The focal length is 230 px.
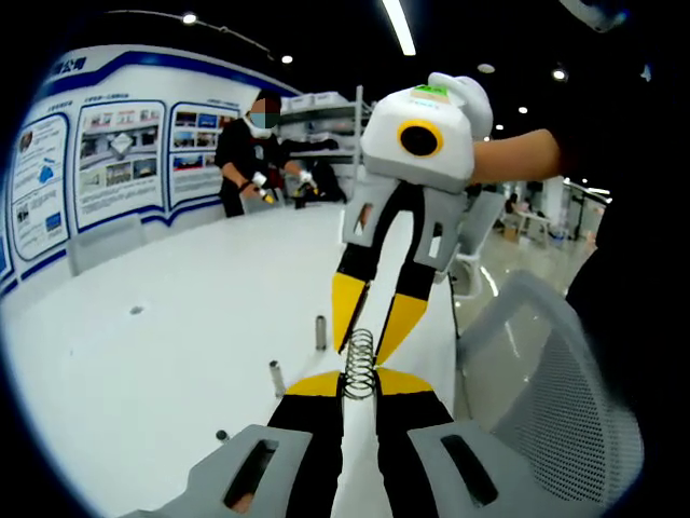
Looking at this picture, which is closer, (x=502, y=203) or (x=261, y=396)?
(x=261, y=396)

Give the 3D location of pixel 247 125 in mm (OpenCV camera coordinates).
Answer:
(-652, -871, 1142)

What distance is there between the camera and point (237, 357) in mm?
281

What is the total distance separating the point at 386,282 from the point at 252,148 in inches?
49.07

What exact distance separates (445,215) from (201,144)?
259.2 centimetres

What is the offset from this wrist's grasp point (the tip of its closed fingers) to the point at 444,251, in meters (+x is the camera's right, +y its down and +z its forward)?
(0.057, -0.067, 0.024)

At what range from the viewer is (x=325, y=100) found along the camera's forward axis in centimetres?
209.8

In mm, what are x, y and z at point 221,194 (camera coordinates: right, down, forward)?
(-895, -480, 1351)

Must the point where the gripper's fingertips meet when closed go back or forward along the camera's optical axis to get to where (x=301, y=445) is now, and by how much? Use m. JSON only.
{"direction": "back", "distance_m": 0.066}

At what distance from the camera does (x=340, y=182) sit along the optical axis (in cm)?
245.1

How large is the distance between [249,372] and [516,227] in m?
5.50

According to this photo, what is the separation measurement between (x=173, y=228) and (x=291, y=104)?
1953 millimetres

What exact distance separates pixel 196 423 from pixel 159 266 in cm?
58.8

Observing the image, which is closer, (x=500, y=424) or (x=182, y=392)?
(x=500, y=424)

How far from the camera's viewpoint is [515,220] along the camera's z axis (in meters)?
4.22

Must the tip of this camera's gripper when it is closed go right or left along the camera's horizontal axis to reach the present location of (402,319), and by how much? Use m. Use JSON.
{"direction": "right", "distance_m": 0.027}

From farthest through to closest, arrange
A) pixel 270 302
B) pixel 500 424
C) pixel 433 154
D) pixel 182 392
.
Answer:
pixel 270 302 > pixel 182 392 > pixel 500 424 > pixel 433 154

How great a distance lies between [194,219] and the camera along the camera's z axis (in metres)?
1.97

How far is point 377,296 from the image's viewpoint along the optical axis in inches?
18.68

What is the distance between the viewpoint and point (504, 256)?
2894 mm

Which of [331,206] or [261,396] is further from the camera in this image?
[331,206]

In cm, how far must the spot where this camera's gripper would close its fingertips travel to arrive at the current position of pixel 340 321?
3.3

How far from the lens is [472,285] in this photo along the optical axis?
3.533 feet

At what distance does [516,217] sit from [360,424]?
5.67 metres

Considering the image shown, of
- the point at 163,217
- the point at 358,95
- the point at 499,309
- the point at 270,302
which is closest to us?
the point at 499,309

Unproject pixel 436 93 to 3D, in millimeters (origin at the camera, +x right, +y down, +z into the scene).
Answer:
(53, -106, 105)

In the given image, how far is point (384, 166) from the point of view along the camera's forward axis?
14.7cm
